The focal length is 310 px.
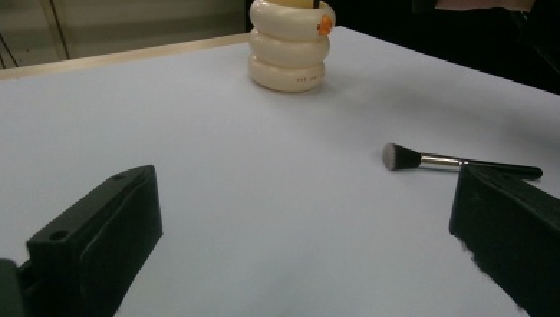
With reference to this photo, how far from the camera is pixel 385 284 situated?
7.35 inches

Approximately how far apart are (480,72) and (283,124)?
1.388ft

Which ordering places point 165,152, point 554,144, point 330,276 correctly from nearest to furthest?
point 330,276 → point 165,152 → point 554,144

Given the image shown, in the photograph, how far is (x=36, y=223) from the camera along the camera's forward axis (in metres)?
0.192

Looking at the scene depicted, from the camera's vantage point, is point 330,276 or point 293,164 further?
point 293,164

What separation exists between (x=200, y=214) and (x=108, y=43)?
1526 millimetres

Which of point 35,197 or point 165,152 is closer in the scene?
point 35,197

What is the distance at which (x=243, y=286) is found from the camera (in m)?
0.175

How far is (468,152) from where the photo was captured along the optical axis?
0.323m

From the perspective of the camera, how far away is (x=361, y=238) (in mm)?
214

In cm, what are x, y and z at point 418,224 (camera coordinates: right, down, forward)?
(10.2, 4.9, 23.1)

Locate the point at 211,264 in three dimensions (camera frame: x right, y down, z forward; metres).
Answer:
(-0.041, 0.063, 0.184)

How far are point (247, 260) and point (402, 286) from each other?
0.309 ft

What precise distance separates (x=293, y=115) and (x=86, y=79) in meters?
0.247

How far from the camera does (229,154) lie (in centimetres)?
27.4

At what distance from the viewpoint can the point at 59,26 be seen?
124.9cm

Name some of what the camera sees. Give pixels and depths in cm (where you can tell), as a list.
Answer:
- cream ringed holder (289, 43): 34.9 cm
- black makeup brush (460, 162)

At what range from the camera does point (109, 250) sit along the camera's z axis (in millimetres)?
69
